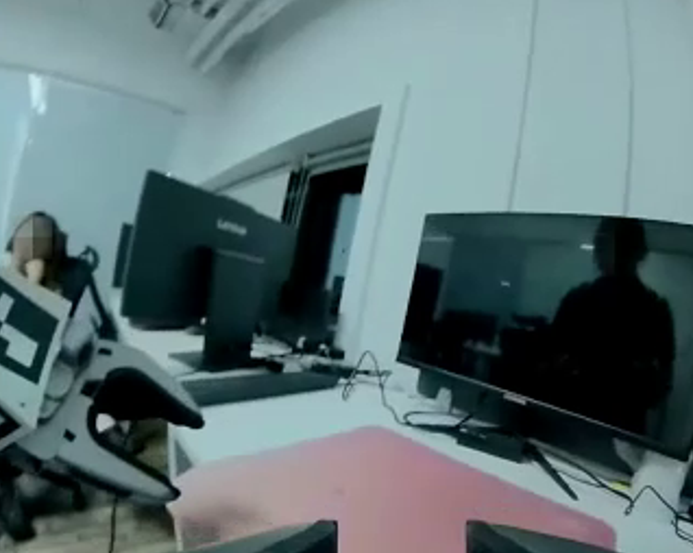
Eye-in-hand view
From the camera's point of view, how much farther is point (548, 427) than the mat at (408, 506)?
21.6 centimeters
